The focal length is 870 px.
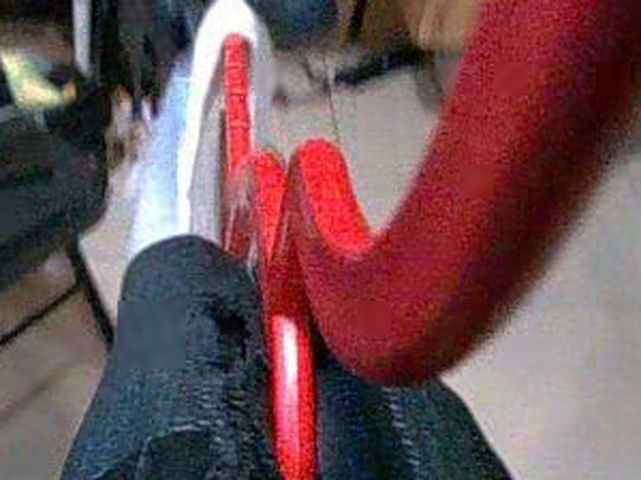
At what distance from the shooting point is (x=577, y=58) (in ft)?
0.181

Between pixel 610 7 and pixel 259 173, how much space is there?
0.050 metres

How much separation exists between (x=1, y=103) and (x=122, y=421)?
0.987 meters

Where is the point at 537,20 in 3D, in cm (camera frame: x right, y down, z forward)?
(1.4, -1.4, 5.6)

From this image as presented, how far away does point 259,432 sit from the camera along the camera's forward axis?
62 mm

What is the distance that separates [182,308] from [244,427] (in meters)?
0.014

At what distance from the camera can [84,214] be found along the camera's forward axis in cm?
87.1

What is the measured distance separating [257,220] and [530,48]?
38 mm

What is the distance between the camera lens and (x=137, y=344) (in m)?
0.069

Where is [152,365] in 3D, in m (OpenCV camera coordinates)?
(-0.013, 0.010, 0.065)

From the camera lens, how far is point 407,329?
58 mm

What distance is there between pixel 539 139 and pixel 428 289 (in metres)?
0.012

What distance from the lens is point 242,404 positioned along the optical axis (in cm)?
6.3

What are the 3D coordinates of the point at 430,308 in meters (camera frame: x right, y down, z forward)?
(0.007, 0.004, 0.057)

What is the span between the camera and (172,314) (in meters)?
0.071

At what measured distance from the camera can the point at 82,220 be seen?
870 millimetres

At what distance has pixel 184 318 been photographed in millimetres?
70
